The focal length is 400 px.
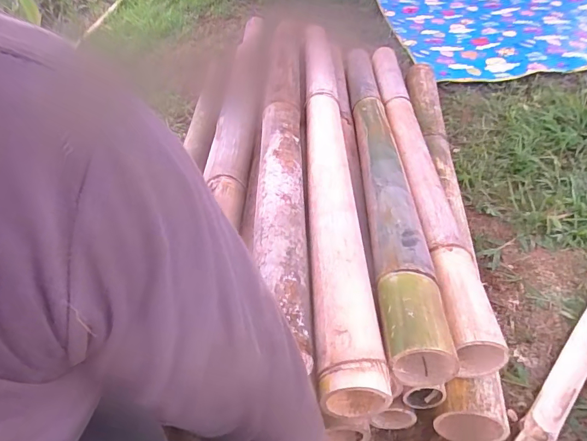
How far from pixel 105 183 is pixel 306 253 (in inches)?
16.47

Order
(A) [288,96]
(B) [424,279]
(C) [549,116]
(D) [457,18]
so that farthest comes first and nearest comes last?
(D) [457,18]
(C) [549,116]
(A) [288,96]
(B) [424,279]

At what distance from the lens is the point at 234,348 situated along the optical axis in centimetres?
22.2

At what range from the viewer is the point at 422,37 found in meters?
1.98

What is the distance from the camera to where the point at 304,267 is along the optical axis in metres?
0.53

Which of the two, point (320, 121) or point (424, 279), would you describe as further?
point (320, 121)

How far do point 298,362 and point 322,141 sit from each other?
0.56 meters

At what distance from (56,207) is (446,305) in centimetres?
48.6

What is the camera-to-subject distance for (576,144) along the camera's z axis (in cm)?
113.3

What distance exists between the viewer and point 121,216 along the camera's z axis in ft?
0.51

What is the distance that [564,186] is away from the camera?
3.322ft

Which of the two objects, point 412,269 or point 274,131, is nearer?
point 412,269

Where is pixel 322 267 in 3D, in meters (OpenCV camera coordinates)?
(0.037, 0.060, 0.515)

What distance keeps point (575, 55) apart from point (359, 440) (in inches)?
71.88

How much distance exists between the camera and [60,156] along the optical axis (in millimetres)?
135

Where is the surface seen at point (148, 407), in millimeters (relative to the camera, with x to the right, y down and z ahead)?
(-79, 102, 221)

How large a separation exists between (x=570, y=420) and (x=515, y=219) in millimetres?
449

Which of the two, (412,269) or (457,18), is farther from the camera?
(457,18)

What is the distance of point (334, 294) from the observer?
481mm

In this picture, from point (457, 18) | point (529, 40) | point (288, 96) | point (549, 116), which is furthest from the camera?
point (457, 18)

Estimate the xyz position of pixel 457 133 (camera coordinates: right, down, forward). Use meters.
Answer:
(0.493, -0.262, 1.216)

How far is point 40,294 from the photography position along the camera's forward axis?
141mm

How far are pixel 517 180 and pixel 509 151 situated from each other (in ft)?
0.48
